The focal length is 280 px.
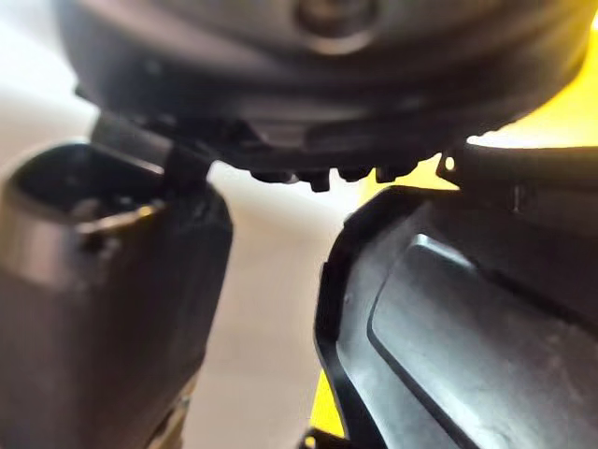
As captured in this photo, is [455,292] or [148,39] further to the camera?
[455,292]

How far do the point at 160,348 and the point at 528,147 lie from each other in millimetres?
150

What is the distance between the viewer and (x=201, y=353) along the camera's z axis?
7.7 centimetres

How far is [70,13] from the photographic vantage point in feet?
0.132

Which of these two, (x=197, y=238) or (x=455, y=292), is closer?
(x=197, y=238)

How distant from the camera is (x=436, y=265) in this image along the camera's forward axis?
10.0cm

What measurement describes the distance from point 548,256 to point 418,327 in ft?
0.141

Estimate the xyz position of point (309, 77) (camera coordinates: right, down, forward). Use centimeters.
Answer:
(0.1, -2.5, 4.6)

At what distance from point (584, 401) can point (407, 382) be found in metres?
0.045

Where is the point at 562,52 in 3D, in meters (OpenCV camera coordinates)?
(0.045, -0.032, 0.049)

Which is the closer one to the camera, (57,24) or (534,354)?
(57,24)

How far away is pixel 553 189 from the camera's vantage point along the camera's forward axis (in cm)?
7.7

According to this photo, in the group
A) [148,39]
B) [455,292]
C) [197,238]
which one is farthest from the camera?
[455,292]

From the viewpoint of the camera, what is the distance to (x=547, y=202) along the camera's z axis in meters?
0.078

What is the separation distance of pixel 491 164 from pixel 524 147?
0.123 ft

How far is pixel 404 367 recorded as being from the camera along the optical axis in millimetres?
97

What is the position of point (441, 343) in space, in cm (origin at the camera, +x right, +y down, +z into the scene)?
(4.2, 3.5, 8.9)

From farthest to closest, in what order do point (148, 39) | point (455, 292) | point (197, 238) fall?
point (455, 292), point (197, 238), point (148, 39)

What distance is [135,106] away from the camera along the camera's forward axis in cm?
5.1

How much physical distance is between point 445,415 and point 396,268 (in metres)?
0.049

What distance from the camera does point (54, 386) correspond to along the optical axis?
4.8 centimetres

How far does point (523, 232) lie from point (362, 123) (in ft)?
0.201

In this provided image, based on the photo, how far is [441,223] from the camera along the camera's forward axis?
103 mm
